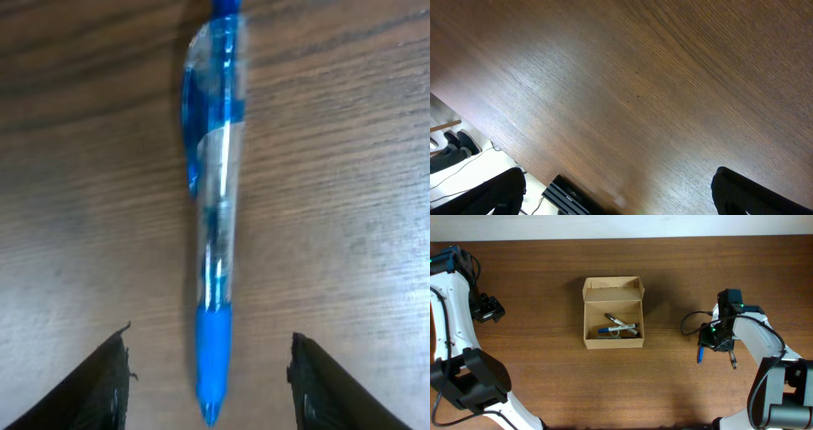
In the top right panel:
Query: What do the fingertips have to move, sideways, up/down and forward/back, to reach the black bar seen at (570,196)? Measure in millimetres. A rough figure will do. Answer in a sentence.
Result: The move is 101 mm to the left, 252 mm down and 195 mm forward.
